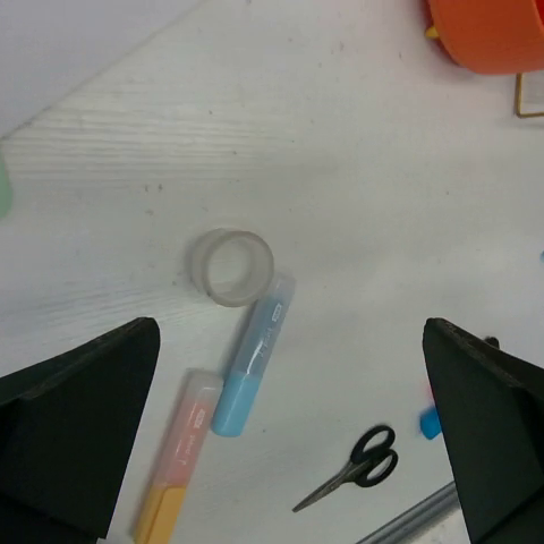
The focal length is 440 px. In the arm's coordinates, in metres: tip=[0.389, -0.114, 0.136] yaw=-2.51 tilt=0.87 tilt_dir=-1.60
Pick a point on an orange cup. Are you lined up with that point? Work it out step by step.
Orange cup: at (508, 35)
Where the gripper would land if lowered vertically: (155, 259)
Error right in the picture ≈ 0.233 m
Error up in the picture ≈ 0.142 m
Picture right, in the arm's axes = (cos(yaw), sin(yaw)) = (cos(-2.51), sin(-2.51)) = (-0.807, -0.590)
Picture up, in the arm's axes = (-sin(yaw), cos(yaw)) = (0.590, -0.807)
Move = error right × picture right + error up × picture up = 0.233 × (-0.807, -0.590) + 0.142 × (0.590, -0.807) = (-0.104, -0.252) m
Goal = tip + move = (0.389, -0.114) + (-0.104, -0.252) = (0.285, -0.366) m
Length of the move = √((-0.104)² + (-0.252)²) = 0.273 m
Lined up (within 0.02 m)? 0.273 ≥ 0.02, so no
